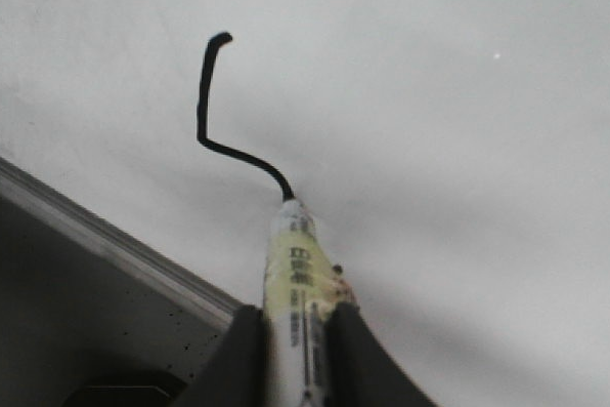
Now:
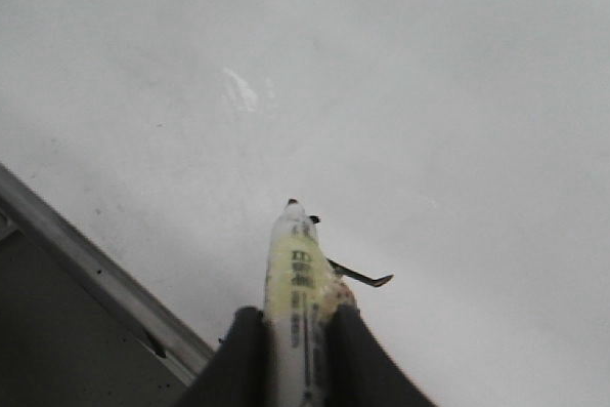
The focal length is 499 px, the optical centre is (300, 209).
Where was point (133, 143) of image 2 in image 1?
out of view
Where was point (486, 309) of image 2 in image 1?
[504, 111]
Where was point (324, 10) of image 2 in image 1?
out of view
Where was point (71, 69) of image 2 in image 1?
out of view
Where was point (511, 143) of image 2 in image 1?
out of view
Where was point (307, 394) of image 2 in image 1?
moved
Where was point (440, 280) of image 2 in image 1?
[427, 83]
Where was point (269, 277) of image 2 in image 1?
moved
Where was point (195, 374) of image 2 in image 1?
[141, 278]
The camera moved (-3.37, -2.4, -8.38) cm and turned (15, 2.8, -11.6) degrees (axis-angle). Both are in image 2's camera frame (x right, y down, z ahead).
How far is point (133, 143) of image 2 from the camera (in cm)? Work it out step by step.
Match in image 1: out of view, so can't triangulate
Estimated depth ≈ 31.3 cm
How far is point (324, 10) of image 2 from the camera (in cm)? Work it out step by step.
Match in image 1: out of view, so can't triangulate
Estimated depth ≈ 26.2 cm
